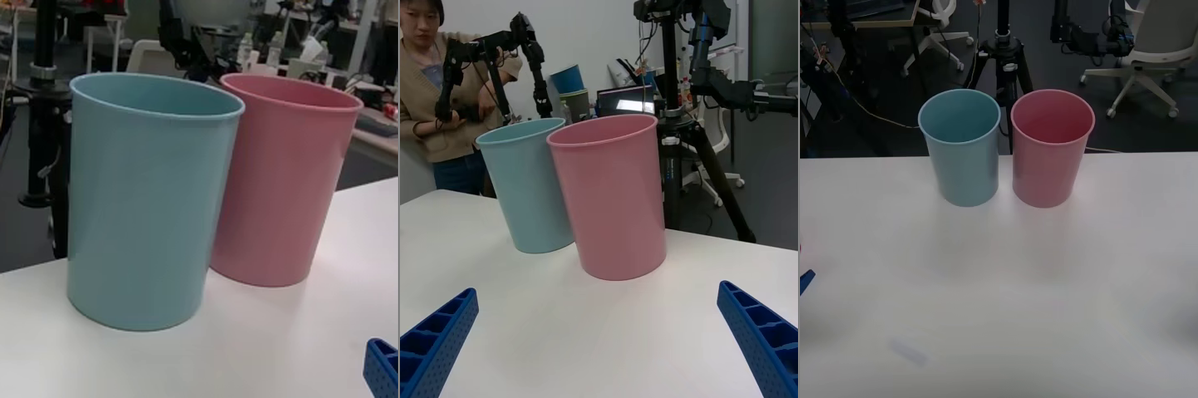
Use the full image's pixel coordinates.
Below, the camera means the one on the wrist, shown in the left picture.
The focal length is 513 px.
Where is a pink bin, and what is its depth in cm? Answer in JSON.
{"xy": [284, 175], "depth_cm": 54.9}
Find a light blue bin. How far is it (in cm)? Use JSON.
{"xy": [144, 200], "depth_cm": 43.9}
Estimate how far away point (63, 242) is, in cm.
117.4
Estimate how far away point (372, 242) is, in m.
0.773
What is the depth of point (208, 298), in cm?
57.9
